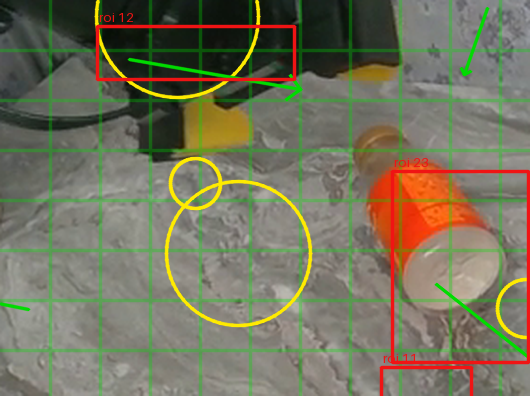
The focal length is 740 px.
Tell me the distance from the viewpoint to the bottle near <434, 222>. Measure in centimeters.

39.9 cm

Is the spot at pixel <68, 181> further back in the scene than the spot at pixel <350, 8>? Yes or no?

Yes

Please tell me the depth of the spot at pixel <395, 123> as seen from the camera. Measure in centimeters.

59.0 cm

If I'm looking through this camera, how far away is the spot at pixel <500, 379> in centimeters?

38.4 cm

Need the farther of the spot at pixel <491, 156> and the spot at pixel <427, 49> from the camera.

The spot at pixel <427, 49>

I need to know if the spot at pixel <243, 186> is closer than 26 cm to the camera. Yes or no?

No

